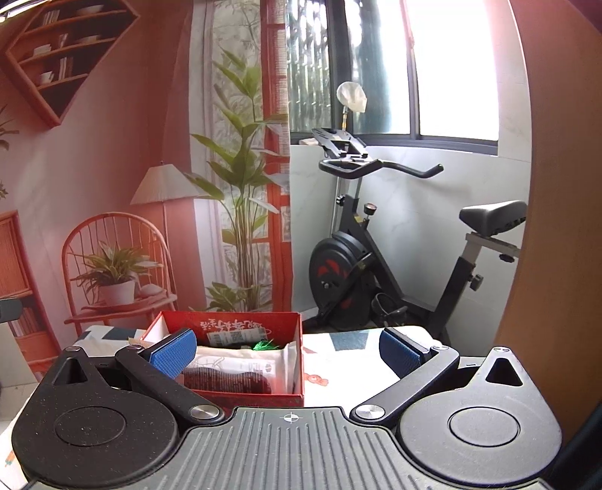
(1) Please report the distance between the lens and the exercise bike at column 361, row 271. Report lengths in centimeters. A rough figure will do. Return JSON.
Solution: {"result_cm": 119}
(2) Please report the distance between the lens and the red cardboard box at column 241, row 398. Report lengths in centimeters. A rough figure will do. Return JSON.
Solution: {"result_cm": 36}
(3) Please report the distance between the lens and the tablecloth at column 339, row 362. Report lengths in centimeters. A rough figure will do. Return JSON.
Solution: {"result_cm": 61}
(4) Please report the distance between the lens and the spot at pixel column 395, row 365. Report lengths in centimeters. A rough figure will do. Return JSON.
Solution: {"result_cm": 11}
(5) Please report the distance between the lens and the spot at pixel column 259, row 176. Report lengths in centimeters. A rough figure will do. Return JSON.
Solution: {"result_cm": 104}
(6) Please report the distance between the lens and the spot at pixel column 252, row 208. Report lengths in centimeters. A rough figure will do. Return JSON.
Solution: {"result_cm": 107}
